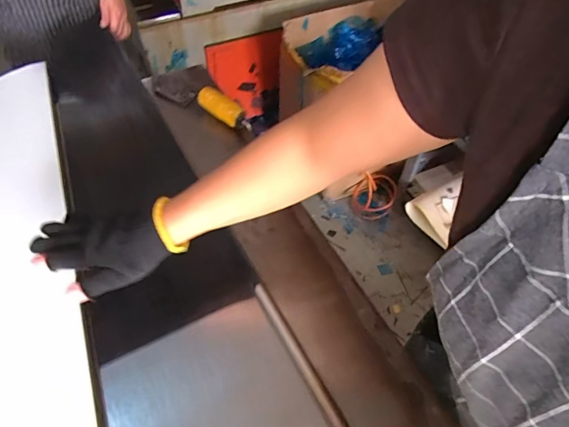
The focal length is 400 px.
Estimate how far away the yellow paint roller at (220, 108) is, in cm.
72.1
